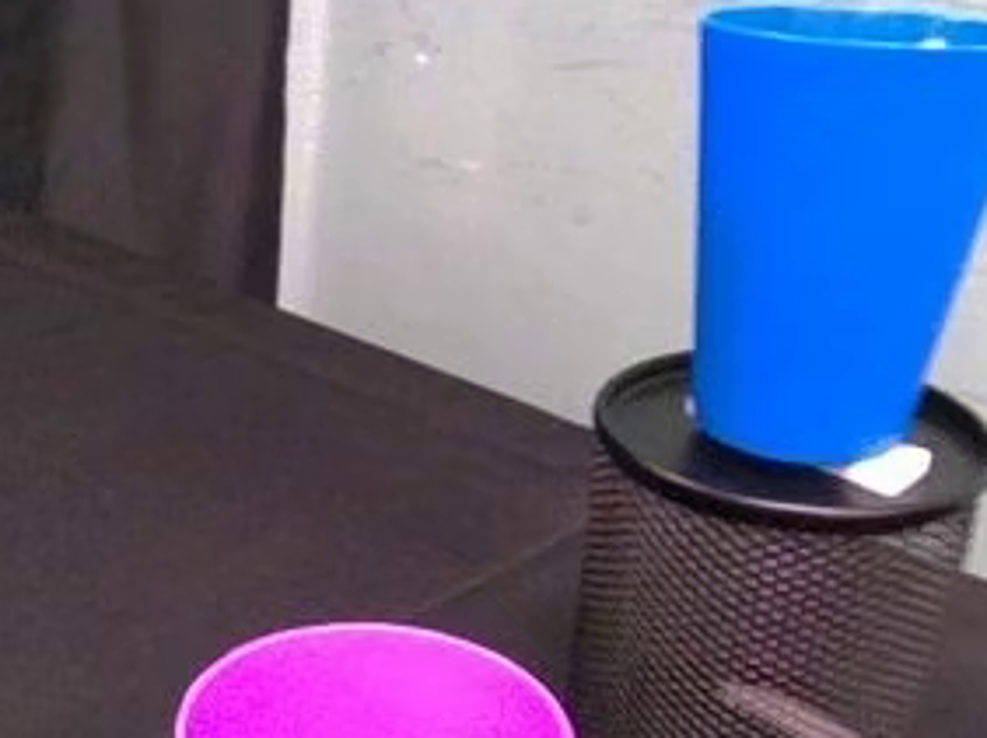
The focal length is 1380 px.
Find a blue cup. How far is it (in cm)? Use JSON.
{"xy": [855, 124], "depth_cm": 23.8}
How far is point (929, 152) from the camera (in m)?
0.239
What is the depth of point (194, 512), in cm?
46.9
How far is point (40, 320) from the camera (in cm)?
63.8
